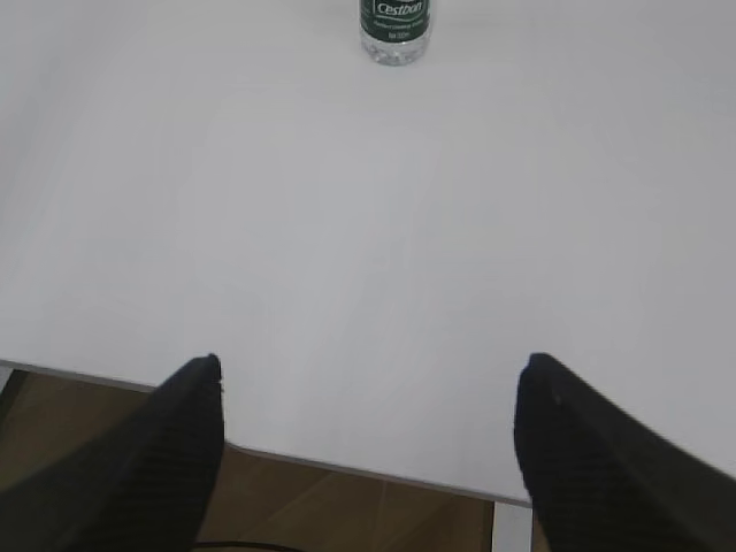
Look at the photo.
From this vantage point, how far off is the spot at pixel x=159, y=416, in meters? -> 0.090m
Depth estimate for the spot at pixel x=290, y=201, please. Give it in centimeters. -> 41.0cm
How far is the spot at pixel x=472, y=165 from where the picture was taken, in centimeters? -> 42.7cm
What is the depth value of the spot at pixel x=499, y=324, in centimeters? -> 35.8cm
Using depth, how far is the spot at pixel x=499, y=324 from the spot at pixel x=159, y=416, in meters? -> 0.292m
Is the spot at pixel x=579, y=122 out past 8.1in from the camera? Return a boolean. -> True
